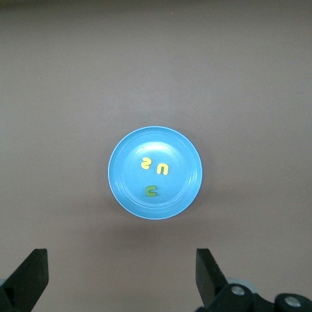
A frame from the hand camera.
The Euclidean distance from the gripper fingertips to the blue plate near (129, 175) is 38.5cm.
